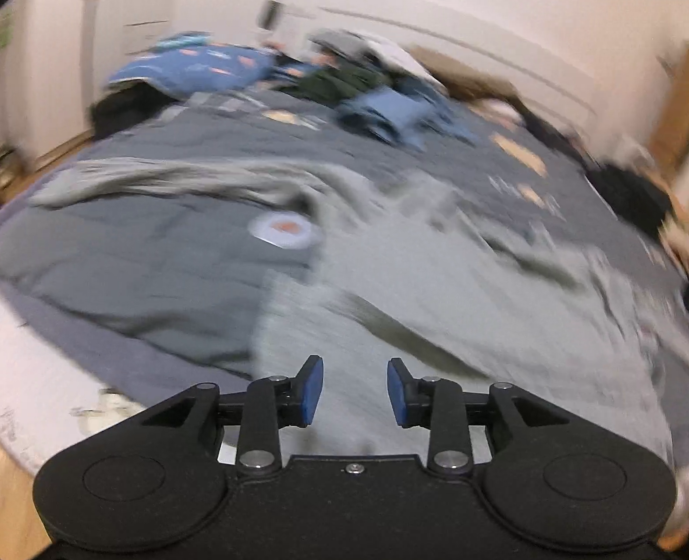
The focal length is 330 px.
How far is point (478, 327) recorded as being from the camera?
0.30m

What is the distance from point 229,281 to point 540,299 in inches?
13.74

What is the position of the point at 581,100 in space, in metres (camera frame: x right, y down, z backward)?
(1.404, -1.084, -1.380)

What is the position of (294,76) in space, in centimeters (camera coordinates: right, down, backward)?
(-16.4, -64.6, -90.4)

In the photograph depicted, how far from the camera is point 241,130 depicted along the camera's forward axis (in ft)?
1.73

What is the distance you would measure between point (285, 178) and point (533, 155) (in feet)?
3.13

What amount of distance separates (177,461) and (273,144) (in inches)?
20.88

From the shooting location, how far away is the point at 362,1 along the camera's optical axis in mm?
1330

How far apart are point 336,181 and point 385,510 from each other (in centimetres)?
38.8

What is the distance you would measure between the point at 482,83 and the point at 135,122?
1436 millimetres

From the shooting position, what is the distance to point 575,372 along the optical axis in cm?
28.0

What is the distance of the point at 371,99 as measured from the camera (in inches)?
25.36

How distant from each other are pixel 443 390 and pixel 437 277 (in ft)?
0.84

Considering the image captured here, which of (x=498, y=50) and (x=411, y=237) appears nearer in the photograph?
(x=411, y=237)

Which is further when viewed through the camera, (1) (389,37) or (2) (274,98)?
(1) (389,37)

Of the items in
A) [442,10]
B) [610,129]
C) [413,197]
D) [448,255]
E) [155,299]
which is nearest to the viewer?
[155,299]

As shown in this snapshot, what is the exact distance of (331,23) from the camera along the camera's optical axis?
4.757 feet

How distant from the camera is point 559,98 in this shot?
4.649ft

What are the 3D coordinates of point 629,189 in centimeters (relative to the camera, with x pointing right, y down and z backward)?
(92.8, -30.1, -74.9)

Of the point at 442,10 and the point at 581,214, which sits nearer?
the point at 581,214

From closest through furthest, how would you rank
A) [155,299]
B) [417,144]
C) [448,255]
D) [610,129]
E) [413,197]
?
[155,299], [448,255], [413,197], [417,144], [610,129]

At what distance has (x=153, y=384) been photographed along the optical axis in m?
0.21

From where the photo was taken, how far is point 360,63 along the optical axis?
908 mm
